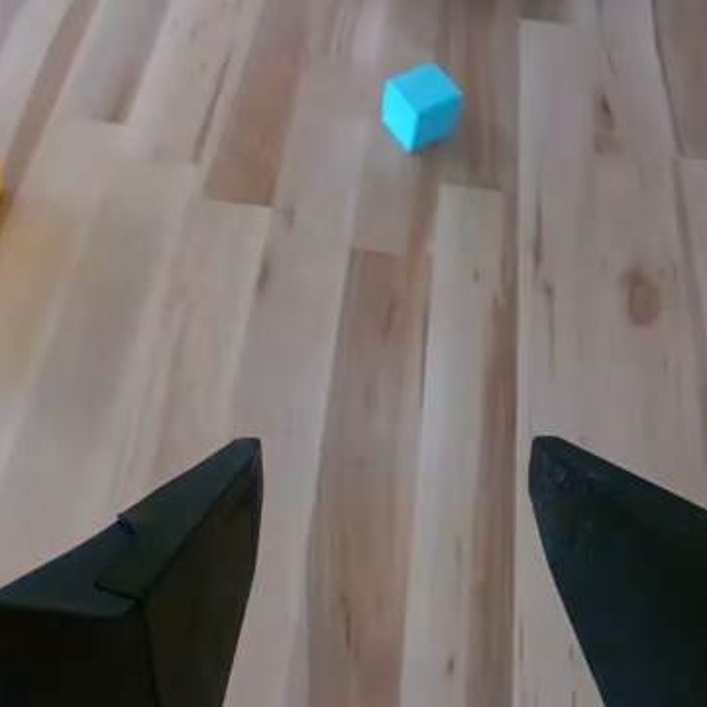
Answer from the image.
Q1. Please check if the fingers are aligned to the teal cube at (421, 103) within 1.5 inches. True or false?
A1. false

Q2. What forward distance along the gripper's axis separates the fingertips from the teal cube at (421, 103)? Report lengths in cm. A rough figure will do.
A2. 27 centimeters

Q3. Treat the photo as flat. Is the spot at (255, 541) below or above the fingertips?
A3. below

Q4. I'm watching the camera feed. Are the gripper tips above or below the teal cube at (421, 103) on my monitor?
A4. below

